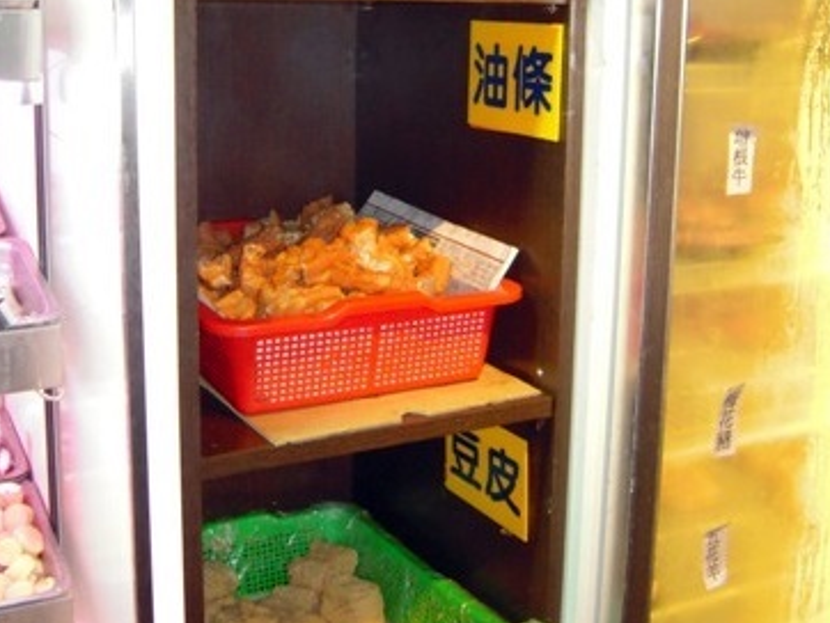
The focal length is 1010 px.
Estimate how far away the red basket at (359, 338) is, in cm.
115.3
